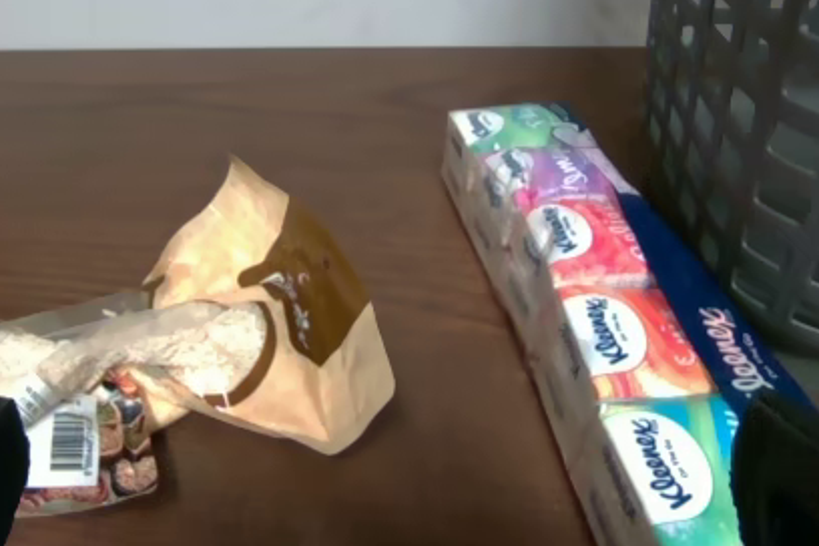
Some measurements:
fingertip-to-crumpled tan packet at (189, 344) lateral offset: 60mm to the left
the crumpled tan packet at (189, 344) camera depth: 276mm
